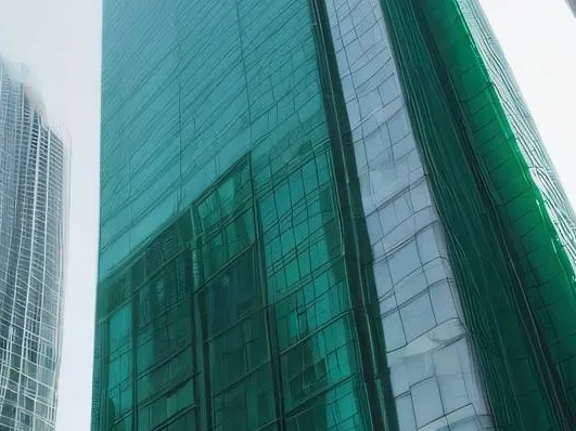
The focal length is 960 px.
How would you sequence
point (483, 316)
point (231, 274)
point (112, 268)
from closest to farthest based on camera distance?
point (483, 316)
point (231, 274)
point (112, 268)

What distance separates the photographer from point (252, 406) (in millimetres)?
36514

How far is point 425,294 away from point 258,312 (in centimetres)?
826

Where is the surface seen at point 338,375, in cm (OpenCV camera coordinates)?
(171, 555, 3378)

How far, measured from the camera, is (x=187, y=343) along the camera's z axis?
41.6 m

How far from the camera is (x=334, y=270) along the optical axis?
36.4m

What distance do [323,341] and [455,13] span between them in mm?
22479

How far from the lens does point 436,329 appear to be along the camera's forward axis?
31857 mm

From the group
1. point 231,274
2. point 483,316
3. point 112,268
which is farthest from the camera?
point 112,268

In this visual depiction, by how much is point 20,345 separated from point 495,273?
4326cm

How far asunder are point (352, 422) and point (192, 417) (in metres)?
8.98

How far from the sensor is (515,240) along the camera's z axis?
42.9 meters

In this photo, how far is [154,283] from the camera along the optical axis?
46273mm

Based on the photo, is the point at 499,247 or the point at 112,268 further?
the point at 112,268

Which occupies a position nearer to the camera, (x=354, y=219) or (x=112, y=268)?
(x=354, y=219)

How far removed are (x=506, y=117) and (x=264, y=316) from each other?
1529cm

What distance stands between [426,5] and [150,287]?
21.0 m

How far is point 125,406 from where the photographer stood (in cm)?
4299

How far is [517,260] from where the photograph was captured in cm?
4231

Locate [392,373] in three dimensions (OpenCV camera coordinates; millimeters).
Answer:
(3355, 5231, 32525)

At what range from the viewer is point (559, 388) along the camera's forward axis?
37997 millimetres

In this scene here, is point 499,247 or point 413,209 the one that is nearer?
point 413,209

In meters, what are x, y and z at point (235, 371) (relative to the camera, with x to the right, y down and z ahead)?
(-2.08, 6.26, 38.33)
